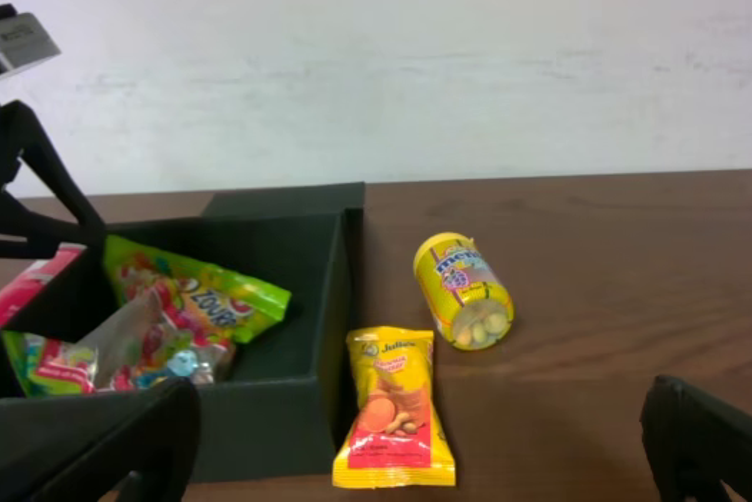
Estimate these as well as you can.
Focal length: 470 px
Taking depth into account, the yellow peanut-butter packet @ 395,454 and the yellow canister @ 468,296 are 11 cm apart.
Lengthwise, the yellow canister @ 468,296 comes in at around 10 cm.
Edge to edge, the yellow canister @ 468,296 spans 5 cm.
